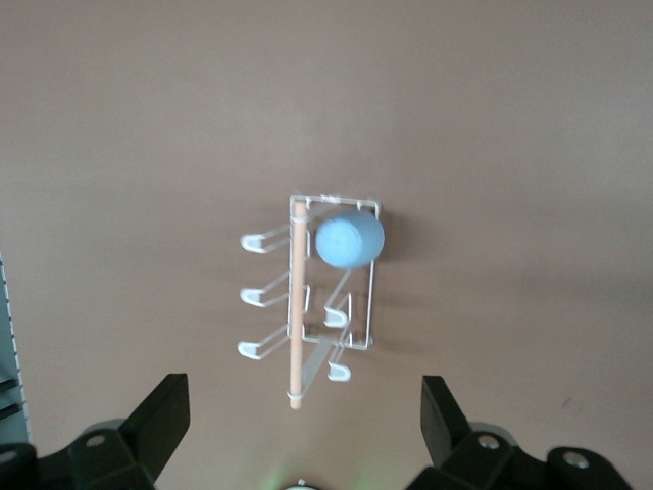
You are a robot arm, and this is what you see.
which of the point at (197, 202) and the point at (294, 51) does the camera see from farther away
The point at (197, 202) lies farther out.
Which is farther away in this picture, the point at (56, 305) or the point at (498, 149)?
The more distant is the point at (56, 305).
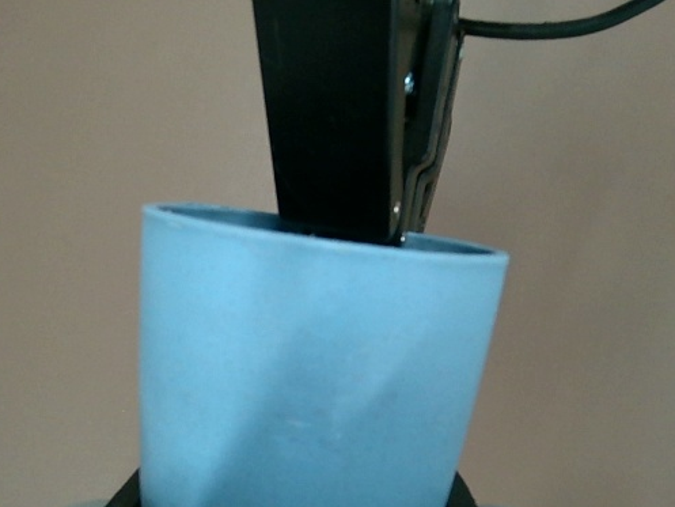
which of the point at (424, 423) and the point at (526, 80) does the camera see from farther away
The point at (526, 80) lies farther out.
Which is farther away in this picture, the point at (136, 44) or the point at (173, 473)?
The more distant is the point at (136, 44).
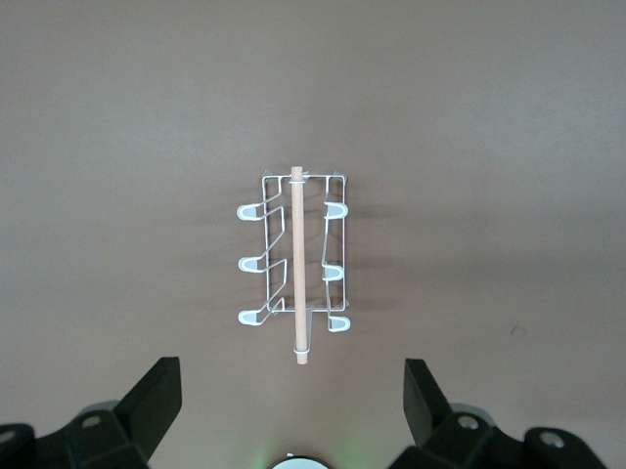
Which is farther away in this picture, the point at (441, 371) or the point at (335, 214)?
The more distant is the point at (441, 371).
